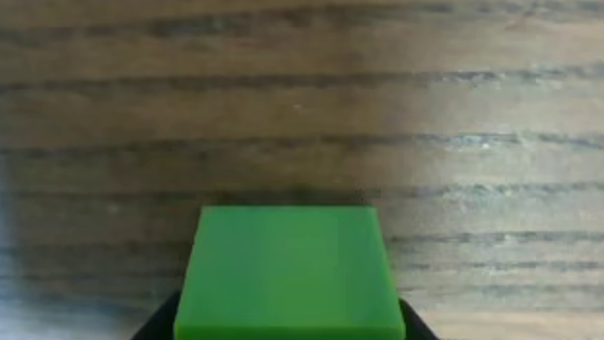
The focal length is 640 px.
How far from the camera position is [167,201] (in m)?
0.10

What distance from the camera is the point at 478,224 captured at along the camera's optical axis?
10.6cm

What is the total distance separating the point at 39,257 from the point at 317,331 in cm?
5.4

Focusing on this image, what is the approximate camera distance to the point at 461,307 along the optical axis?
0.11m

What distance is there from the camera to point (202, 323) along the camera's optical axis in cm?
7.1

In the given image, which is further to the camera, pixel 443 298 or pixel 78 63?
pixel 443 298

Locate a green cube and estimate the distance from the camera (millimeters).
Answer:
[288,313], 73 millimeters

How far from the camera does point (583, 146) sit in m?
0.10

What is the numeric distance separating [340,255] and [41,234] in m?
0.05

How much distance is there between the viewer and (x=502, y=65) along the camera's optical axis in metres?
0.09

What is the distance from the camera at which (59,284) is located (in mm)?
105

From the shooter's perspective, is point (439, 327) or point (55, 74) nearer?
point (55, 74)

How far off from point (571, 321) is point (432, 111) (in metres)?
0.05

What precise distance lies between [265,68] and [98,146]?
2.8 cm

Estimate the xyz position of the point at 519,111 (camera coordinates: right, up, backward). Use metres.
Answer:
(0.033, 0.009, -0.098)

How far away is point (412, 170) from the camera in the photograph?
0.10 meters

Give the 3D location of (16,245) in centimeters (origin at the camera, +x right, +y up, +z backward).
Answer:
(-4.6, -1.2, -10.1)
